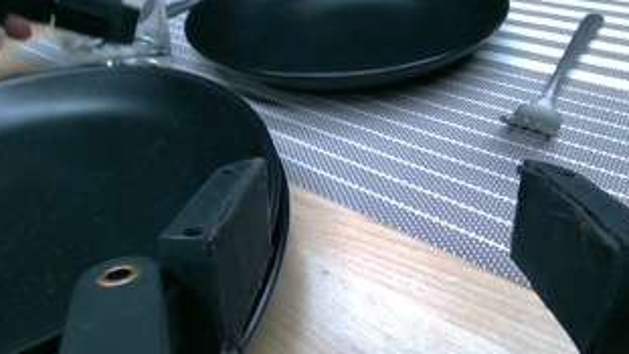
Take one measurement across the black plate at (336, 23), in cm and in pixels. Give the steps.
True span ~ 19.5 cm
Opposite edges: (186, 32), (505, 13)
Apparent span = sqrt((505 - 186)**2 + (32 - 13)**2) = 320 px
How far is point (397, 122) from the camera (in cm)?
23.0
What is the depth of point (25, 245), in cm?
15.9
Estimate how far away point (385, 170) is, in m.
0.203
